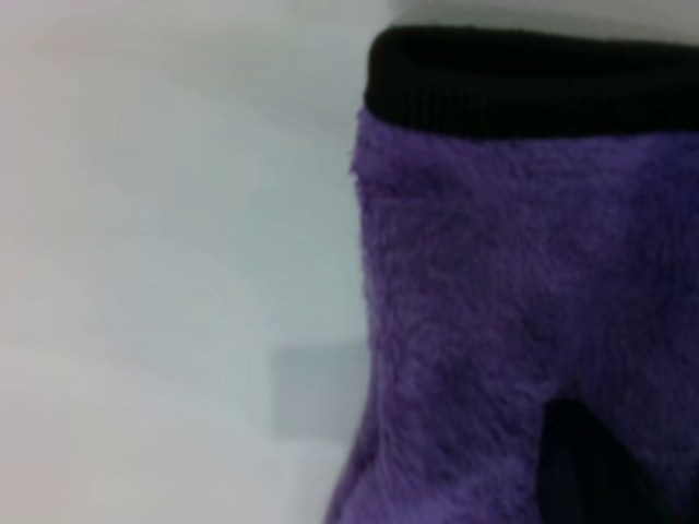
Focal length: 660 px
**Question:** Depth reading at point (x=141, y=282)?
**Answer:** roughly 5.4 in

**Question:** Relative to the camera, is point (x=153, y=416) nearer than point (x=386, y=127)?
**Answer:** no

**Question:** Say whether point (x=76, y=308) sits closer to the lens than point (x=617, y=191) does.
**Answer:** no

